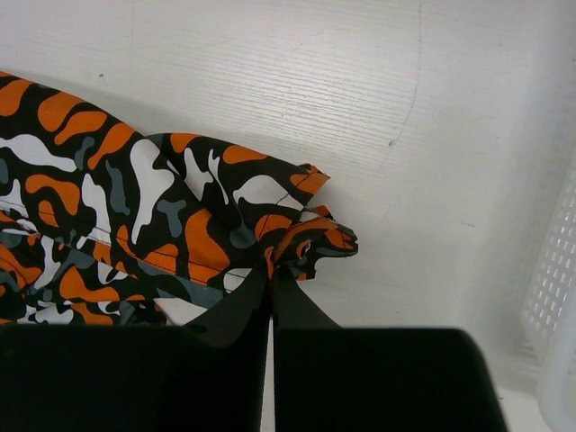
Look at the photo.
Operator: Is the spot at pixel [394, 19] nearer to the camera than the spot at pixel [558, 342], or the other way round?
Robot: the spot at pixel [558, 342]
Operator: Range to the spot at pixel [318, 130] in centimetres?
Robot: ~30.3 cm
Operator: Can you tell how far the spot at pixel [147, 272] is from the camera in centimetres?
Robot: ~30.6 cm
